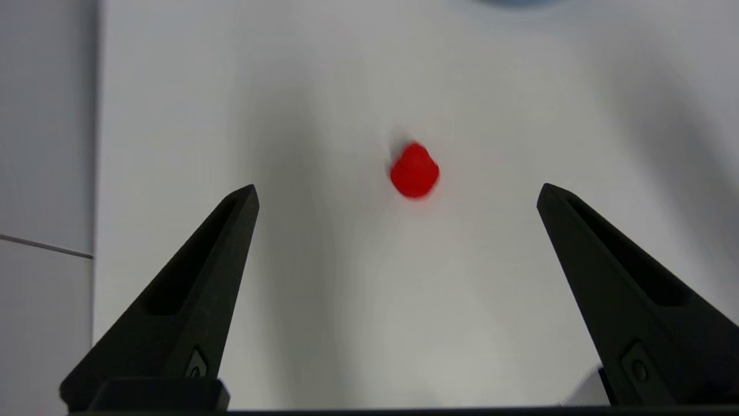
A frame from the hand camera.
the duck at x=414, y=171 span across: 4.2 cm
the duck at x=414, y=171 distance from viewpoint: 33.9 cm
